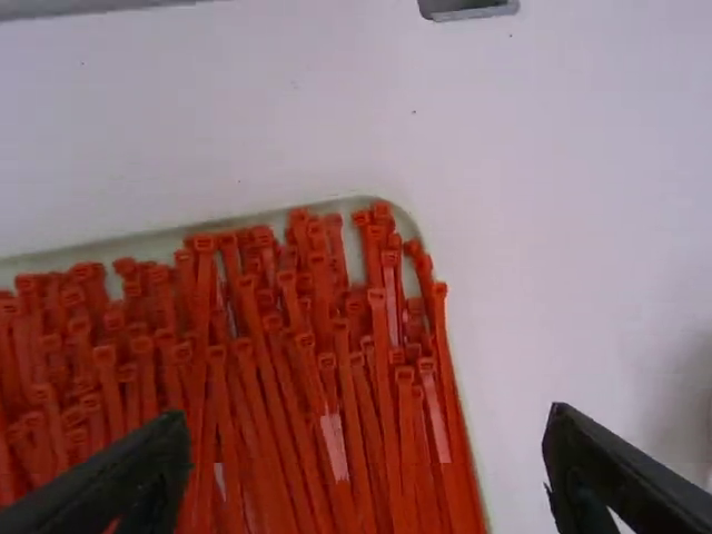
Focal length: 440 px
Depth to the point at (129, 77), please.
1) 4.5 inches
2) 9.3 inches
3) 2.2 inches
2)
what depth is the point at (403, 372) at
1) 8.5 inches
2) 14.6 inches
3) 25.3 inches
1)
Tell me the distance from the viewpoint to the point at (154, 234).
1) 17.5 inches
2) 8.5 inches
2)
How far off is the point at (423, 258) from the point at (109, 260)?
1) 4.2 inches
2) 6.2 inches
2)
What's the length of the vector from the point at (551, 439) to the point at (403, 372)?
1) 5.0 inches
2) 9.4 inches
1)
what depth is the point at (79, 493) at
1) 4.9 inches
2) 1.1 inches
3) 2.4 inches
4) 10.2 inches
3)
